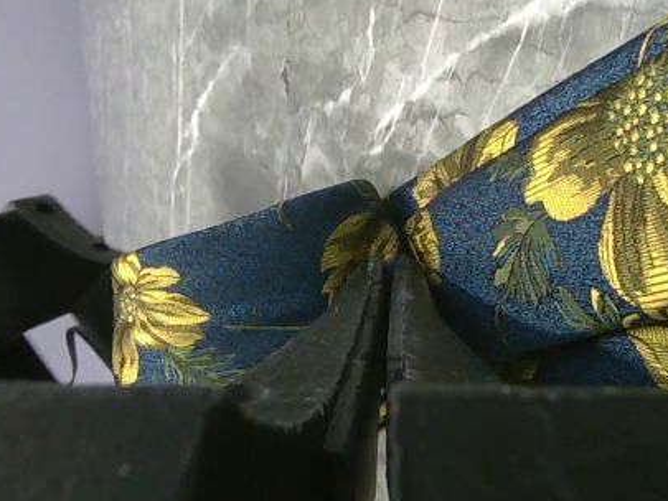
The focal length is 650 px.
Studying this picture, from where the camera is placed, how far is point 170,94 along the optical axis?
0.358 metres

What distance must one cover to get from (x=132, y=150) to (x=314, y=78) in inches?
12.83

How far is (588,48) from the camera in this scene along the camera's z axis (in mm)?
99

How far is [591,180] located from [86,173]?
726 millimetres

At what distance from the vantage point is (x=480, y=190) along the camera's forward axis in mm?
113

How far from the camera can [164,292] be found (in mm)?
155

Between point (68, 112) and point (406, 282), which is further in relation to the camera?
point (68, 112)

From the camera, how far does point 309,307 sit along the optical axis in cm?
14.6

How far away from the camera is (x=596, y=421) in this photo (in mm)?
32

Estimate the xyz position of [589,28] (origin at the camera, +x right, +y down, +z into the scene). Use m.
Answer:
(0.041, -0.036, 0.097)

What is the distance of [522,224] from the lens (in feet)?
0.338

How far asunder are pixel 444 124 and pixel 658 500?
0.116 metres

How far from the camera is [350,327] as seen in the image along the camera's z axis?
0.338 feet

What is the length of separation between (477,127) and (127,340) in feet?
0.315

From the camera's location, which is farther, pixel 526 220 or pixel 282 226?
pixel 282 226

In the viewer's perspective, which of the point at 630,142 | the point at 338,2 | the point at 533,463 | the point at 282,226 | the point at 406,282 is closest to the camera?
the point at 533,463

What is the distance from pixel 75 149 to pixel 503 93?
2.249 ft

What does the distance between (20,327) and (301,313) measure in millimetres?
166

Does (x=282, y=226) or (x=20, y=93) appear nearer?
(x=282, y=226)

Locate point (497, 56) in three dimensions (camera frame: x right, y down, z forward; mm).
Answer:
(31, -37, 119)

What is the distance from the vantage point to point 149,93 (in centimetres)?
40.7

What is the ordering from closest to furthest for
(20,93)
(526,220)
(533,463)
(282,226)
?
(533,463) → (526,220) → (282,226) → (20,93)

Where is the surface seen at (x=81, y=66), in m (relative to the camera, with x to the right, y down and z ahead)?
(-0.259, -0.191, 0.689)
